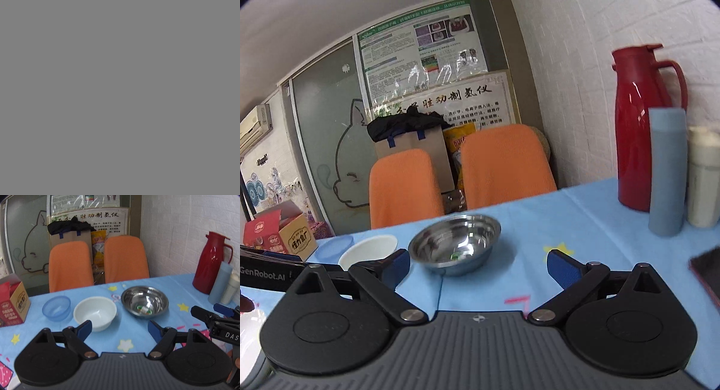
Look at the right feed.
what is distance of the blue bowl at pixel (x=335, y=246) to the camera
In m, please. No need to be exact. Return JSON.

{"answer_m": 0.42}

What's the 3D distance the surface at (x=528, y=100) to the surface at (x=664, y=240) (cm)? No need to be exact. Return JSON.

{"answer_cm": 122}

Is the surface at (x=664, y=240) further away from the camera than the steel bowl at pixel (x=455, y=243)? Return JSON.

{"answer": false}

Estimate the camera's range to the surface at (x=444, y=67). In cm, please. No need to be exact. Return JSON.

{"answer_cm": 121}

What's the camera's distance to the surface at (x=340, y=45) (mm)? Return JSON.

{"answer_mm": 1118}

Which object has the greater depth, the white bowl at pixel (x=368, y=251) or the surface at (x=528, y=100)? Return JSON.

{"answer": "surface at (x=528, y=100)"}

